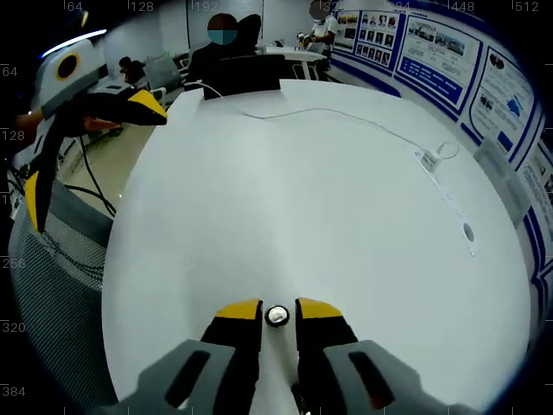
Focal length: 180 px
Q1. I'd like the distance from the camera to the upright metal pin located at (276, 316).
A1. 0.10 metres

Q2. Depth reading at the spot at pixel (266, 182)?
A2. 0.23 metres

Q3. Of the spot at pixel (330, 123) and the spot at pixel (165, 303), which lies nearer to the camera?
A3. the spot at pixel (165, 303)

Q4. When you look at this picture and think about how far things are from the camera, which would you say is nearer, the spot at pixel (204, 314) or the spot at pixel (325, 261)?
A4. the spot at pixel (204, 314)

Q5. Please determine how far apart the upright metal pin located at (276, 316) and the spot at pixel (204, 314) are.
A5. 0.09 metres

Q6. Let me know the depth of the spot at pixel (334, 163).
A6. 0.26 metres

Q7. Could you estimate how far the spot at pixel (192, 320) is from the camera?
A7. 0.14 metres

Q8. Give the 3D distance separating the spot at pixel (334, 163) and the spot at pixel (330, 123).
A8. 0.14 metres

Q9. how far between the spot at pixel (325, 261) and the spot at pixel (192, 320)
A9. 0.15 metres

